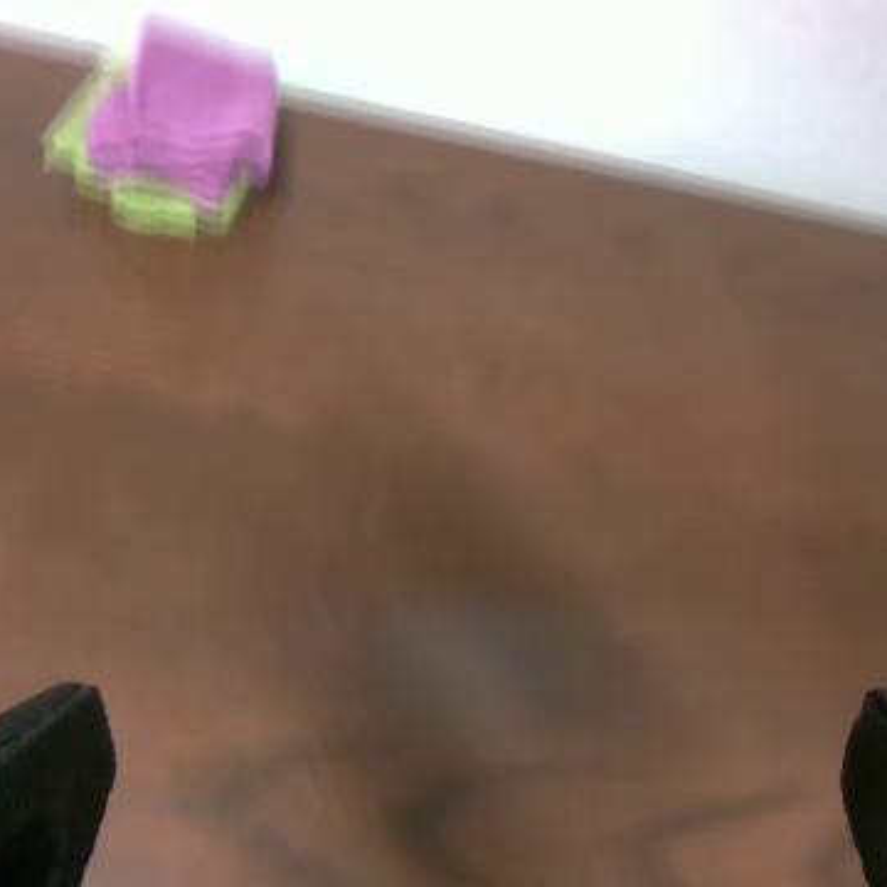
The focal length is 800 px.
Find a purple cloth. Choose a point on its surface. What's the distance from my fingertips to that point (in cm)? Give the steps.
Where the fingertips would meet: pixel (464, 728), depth ≈ 9.5 cm
Purple cloth: pixel (183, 121), depth ≈ 53.8 cm
Ahead = object depth - fingertip depth = 53.8 - 9.5 = 44.3 cm
Right of the fingertips ≈ -19.4 cm
Down from the fingertips ≈ -25.2 cm
Straight-line distance = √(ahead² + right² + down²) = √(44.3² + (-19.4)² + (-25.2)²) = 54.5 cm
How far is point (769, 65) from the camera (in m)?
0.67
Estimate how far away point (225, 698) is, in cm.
38.9
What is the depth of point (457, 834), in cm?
37.2
